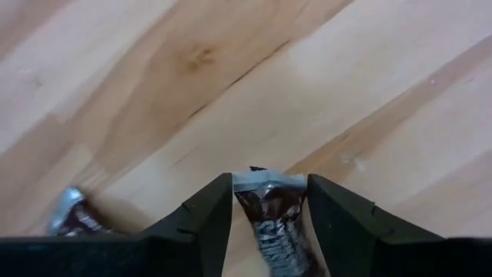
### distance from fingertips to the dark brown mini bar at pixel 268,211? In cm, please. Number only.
1.2

